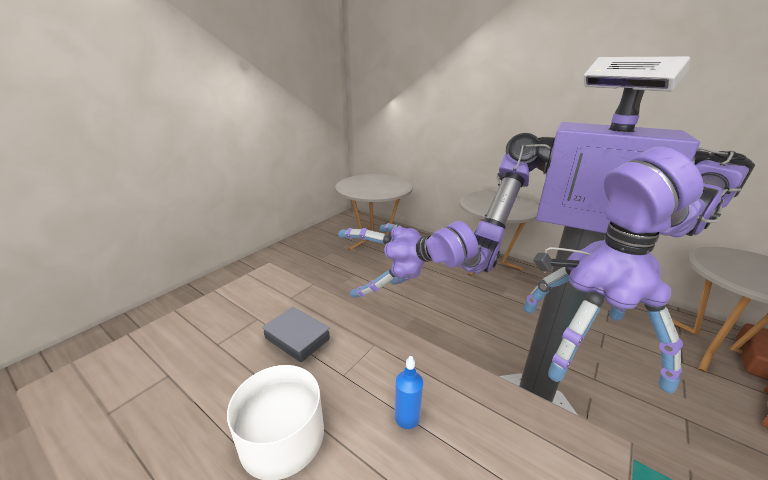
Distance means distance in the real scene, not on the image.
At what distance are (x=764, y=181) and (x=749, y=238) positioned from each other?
1.199ft

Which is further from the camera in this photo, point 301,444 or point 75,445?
point 75,445

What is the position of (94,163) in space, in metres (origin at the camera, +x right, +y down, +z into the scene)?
(-1.746, -0.461, 2.030)

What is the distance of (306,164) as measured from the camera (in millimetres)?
3381

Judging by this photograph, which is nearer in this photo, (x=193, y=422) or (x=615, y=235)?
(x=615, y=235)

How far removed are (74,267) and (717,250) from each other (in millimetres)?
3968

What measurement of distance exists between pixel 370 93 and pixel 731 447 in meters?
3.51

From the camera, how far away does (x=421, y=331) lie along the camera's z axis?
88.56 inches

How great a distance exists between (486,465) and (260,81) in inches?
116.01

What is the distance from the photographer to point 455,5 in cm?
261.9

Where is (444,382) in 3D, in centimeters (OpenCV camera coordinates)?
(17.3, 40.7, 96.1)

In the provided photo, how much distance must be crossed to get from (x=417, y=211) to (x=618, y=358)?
212.5 cm

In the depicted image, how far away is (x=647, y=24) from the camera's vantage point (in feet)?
6.68

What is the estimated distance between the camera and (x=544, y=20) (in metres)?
2.33

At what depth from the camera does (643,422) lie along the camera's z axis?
1688mm

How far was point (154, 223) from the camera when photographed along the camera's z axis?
239.4cm

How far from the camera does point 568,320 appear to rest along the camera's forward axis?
128.1cm

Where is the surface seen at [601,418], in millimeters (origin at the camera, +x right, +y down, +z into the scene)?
(1102, 905, 1706)

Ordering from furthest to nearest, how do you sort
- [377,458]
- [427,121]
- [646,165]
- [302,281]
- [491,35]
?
[427,121]
[491,35]
[302,281]
[377,458]
[646,165]

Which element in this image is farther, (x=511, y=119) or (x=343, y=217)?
(x=343, y=217)

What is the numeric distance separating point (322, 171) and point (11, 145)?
2.25m

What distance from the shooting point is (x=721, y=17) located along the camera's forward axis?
6.094ft

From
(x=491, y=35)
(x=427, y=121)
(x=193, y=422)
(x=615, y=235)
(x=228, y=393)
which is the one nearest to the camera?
(x=615, y=235)
